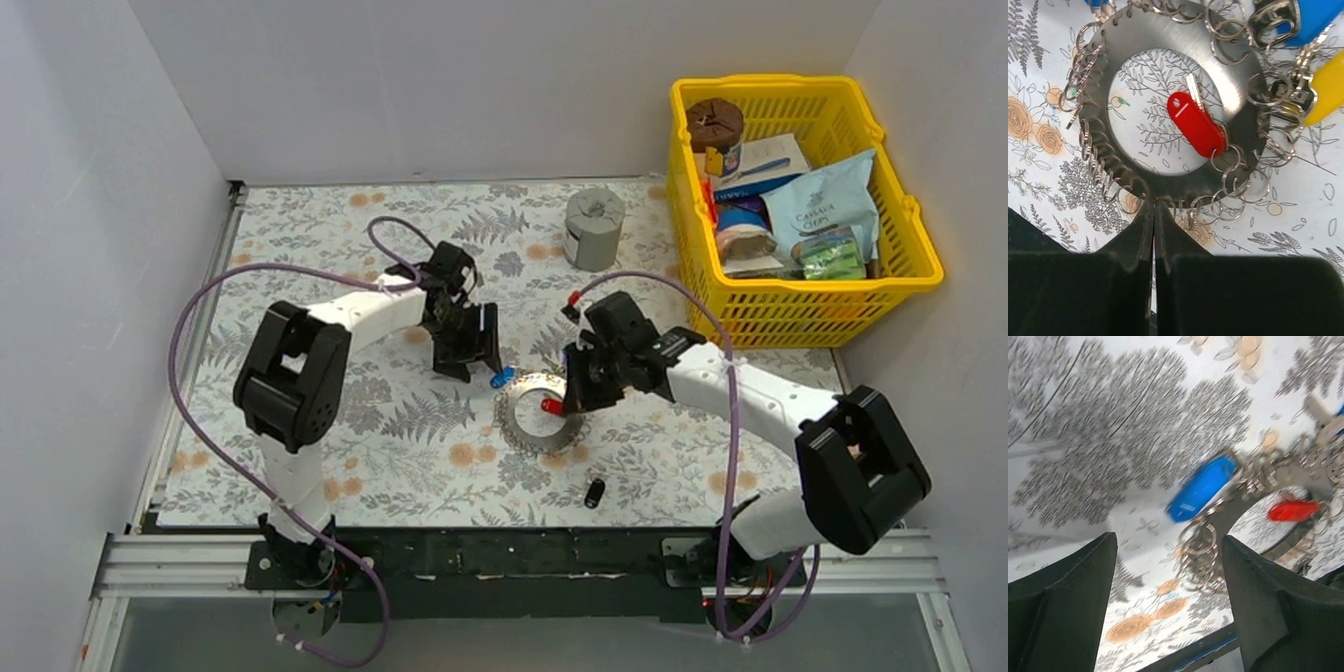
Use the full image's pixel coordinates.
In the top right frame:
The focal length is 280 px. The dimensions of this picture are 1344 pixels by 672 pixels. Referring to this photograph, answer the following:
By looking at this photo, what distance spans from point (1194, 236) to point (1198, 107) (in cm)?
10.2

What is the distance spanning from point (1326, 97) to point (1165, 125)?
0.315 ft

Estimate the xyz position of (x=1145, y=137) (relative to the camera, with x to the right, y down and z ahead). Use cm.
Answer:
(-2.2, -2.2, 20.0)

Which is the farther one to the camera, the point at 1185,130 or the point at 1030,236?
the point at 1030,236

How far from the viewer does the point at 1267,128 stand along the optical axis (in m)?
0.167

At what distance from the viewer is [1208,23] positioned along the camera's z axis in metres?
0.157

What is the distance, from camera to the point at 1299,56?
14.8cm

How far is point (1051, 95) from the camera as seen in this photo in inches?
8.53

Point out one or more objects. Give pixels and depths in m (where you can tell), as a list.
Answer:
- yellow key (1339, 77): 0.143 m
- red key (1195, 125): 0.175 m
- keyring (1143, 39)

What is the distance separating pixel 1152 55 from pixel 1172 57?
1.3cm

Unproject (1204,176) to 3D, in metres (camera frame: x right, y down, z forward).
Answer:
(0.019, 0.006, 0.192)

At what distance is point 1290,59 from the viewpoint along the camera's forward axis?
0.491 feet

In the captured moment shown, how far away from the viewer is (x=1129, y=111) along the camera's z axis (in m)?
0.197

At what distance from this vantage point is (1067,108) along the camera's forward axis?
0.216 meters

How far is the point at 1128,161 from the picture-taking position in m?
0.212

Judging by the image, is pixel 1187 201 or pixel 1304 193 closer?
pixel 1304 193

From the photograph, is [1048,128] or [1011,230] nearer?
[1048,128]

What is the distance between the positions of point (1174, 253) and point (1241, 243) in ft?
0.457
